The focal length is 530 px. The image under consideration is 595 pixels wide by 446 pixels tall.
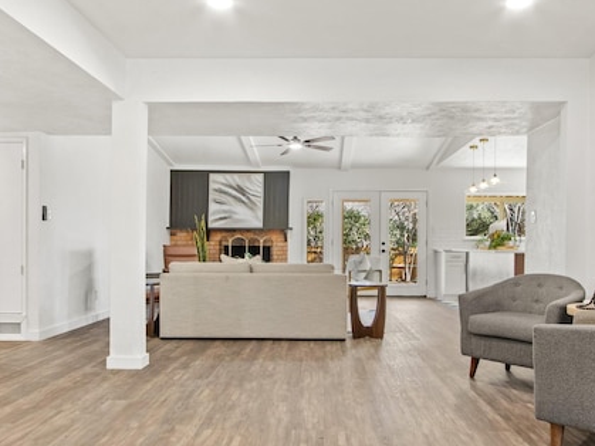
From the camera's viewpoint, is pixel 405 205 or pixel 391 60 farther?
pixel 405 205

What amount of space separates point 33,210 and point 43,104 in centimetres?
155

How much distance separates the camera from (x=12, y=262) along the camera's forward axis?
5.77 m

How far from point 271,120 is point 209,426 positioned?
2.98 m

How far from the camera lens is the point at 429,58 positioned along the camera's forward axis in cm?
440

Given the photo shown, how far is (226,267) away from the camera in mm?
5833

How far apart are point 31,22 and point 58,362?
2.86m

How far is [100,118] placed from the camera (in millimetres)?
5211

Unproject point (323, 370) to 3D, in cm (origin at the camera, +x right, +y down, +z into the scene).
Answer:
(21, 121, 434)

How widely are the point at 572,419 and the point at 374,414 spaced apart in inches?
45.5

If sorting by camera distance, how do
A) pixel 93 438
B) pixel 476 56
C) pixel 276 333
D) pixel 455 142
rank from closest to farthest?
pixel 93 438 < pixel 476 56 < pixel 276 333 < pixel 455 142

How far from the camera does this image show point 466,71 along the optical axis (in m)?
4.38

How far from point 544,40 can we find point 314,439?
129 inches

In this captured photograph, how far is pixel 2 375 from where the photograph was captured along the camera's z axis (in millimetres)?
4190

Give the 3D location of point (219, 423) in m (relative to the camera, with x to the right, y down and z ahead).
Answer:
(-0.44, 1.14, 2.99)

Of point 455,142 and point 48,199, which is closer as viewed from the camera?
point 48,199

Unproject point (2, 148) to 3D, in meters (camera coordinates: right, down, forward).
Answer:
(-3.18, -0.80, 5.85)

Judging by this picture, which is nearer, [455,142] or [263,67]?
[263,67]

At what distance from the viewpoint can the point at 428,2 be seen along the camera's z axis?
3403 mm

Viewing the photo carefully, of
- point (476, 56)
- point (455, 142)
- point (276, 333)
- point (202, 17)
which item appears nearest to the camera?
point (202, 17)

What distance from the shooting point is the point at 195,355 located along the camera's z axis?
4.93 metres

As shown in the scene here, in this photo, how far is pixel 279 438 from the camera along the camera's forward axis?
9.04 feet

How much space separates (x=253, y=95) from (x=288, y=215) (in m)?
6.49
